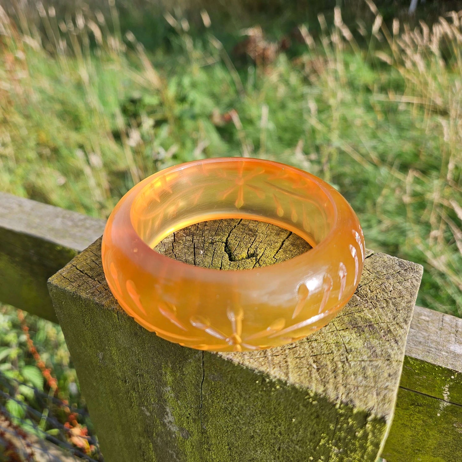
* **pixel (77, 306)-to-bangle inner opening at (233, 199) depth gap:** 0.037 m
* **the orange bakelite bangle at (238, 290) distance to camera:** 0.182 m
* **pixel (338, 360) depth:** 0.190 m
